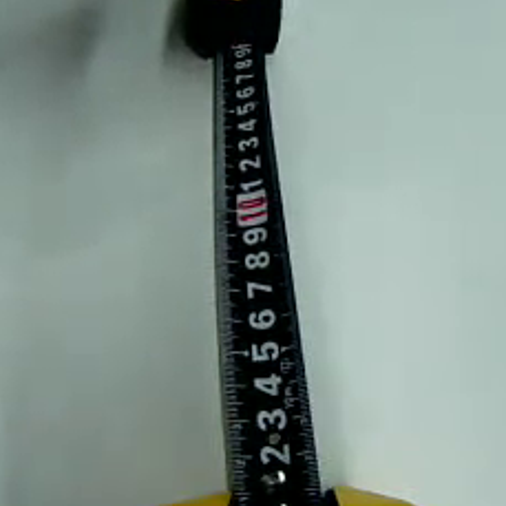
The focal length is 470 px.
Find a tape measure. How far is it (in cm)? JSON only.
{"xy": [270, 445], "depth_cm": 11.6}
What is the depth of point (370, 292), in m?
0.155
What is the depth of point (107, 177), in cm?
17.9
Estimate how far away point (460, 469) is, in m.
0.129
